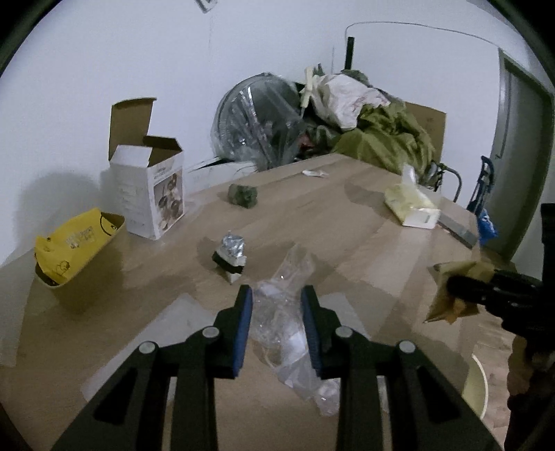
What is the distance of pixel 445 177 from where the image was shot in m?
1.631

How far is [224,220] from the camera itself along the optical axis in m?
0.387

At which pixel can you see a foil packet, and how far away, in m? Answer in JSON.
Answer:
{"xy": [231, 255], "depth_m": 0.252}

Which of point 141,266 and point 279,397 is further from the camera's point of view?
point 141,266

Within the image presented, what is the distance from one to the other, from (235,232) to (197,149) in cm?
56.5

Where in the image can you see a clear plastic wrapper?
(284,323)

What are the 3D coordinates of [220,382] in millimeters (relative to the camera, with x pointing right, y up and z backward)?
(-50, -137, -159)

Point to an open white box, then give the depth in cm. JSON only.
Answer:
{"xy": [153, 198], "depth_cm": 27.8}

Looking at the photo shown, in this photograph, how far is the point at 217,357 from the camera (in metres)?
0.068

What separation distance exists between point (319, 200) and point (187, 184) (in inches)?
21.38

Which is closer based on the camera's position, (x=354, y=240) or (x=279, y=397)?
(x=279, y=397)

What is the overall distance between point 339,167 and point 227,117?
0.469m

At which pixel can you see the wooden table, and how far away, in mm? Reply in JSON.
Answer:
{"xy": [347, 236], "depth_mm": 362}

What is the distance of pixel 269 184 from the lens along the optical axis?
1.739 ft

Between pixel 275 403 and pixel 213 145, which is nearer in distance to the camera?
pixel 275 403

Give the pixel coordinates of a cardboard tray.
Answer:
(88, 268)

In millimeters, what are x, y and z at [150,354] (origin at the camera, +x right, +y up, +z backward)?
(-47, -46, -62)

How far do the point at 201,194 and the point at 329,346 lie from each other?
45.4 cm

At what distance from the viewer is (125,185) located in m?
0.267

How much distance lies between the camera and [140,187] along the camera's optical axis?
263mm

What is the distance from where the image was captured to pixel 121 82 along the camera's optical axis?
36.2 centimetres

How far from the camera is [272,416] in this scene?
0.440 ft
